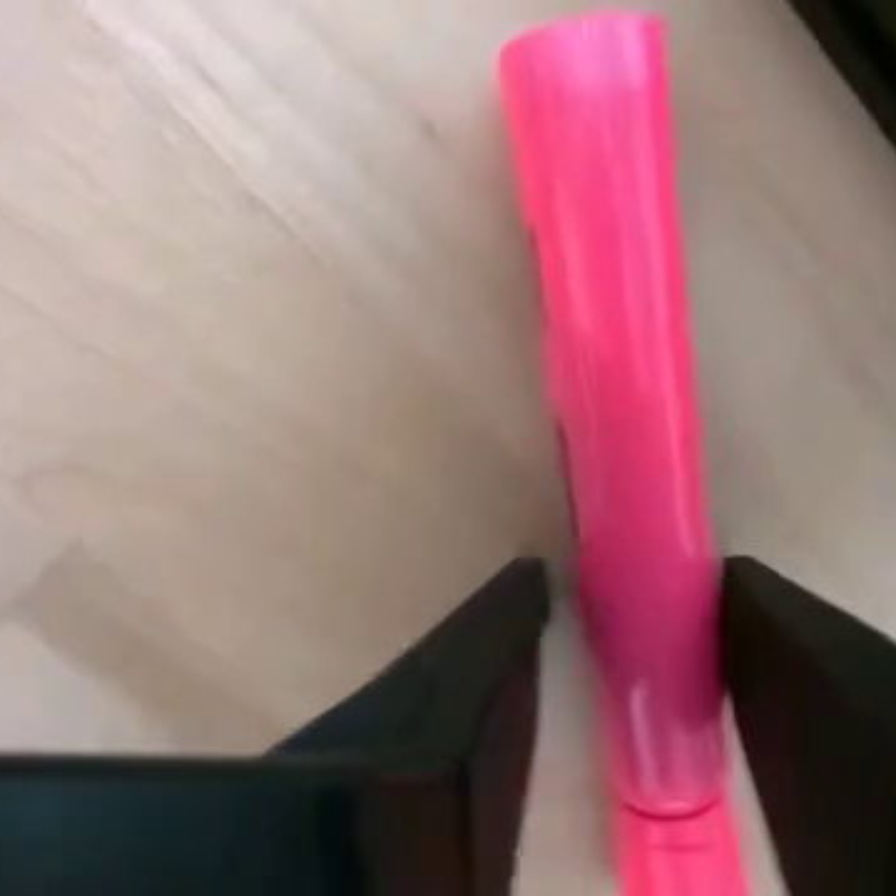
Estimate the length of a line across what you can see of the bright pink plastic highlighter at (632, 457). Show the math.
True size ≈ 1.5 cm
Opposite edges: (565, 464), (701, 450)
Size in the image = √((701 − 565)² + (464 − 450)²) = 137 px
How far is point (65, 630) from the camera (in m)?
0.092
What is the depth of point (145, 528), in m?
0.091
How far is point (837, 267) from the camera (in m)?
0.092
